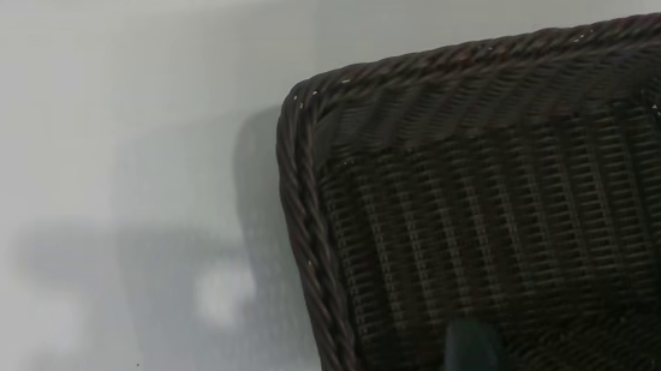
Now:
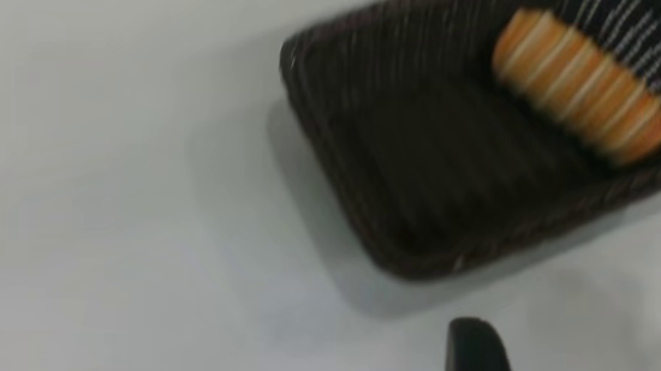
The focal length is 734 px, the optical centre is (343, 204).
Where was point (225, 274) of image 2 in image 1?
[140, 355]
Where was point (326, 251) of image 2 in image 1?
[282, 343]
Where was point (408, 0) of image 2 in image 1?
[484, 55]
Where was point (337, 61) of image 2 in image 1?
[359, 111]
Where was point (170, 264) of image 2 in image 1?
[65, 329]
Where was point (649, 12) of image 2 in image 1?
out of view
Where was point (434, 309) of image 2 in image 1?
out of view
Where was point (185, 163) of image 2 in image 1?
[114, 181]
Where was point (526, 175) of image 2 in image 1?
[558, 289]
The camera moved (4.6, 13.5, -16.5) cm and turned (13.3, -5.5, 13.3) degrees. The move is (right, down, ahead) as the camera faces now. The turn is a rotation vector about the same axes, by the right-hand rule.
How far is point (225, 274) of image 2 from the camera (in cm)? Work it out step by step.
Same point in image 1: (140, 355)
Lens distortion: small
Corrected for the turn = (140, 355) rotated by (-13.3, 5.5, -13.3) degrees = (263, 577)
Disparity in y = 577 - 274 = 303 px
Pixels from centre = 577 - 204 = 373 px
Depth = (focal length * move down - pixels from centre * move ahead) / disparity = (734 * 13.5 - 373 * (-16.5)) / 303 = (9909 - (-6154.5)) / 303 = 16063.5 / 303 = 53.0 cm
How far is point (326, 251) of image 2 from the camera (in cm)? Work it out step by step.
Same point in image 1: (282, 343)
Lens distortion: small
Corrected for the turn = (282, 343) rotated by (-13.3, 5.5, -13.3) degrees = (407, 532)
Disparity in y = 532 - 251 = 281 px
Pixels from centre = 532 - 204 = 328 px
Depth = (focal length * move down - pixels from centre * move ahead) / disparity = (734 * 13.5 - 328 * (-16.5)) / 281 = (9909 - (-5412)) / 281 = 15321 / 281 = 54.5 cm
